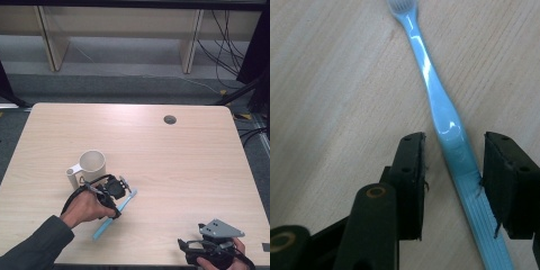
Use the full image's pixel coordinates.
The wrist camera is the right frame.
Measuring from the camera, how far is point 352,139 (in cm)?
11.7

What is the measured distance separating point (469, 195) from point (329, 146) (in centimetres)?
6.7

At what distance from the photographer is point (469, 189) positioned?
0.309 ft

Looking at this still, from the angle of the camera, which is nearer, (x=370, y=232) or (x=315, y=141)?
(x=370, y=232)

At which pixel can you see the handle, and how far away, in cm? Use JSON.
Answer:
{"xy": [444, 112], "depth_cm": 10.2}

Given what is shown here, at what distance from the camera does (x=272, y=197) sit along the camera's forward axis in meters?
0.122

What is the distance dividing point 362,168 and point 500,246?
0.226 ft

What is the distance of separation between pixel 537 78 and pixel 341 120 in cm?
9.3

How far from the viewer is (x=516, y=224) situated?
6.5cm

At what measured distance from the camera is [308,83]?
0.117 m

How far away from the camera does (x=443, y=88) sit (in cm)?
10.8

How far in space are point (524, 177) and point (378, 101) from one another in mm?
73

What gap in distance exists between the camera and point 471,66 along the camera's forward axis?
109 millimetres

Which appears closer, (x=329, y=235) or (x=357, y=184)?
(x=329, y=235)

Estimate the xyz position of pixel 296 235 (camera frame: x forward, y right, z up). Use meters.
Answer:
(0.058, -0.024, -0.023)

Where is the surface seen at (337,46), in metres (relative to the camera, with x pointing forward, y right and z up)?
(0.114, -0.030, 0.040)

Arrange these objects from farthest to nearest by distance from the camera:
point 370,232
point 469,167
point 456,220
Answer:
point 456,220 > point 469,167 > point 370,232

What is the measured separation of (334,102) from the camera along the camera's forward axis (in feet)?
0.381
